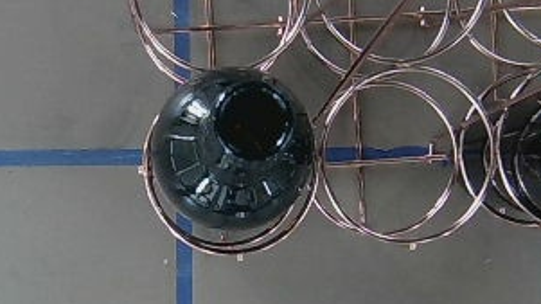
**open gripper how much for the bottle at (230,159)? I need it in mm. Format: JSON**
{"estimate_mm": 70}

**How much distance separates the camera from the bottle at (230,159)? I need it in mm. Format: JSON**
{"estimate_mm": 265}

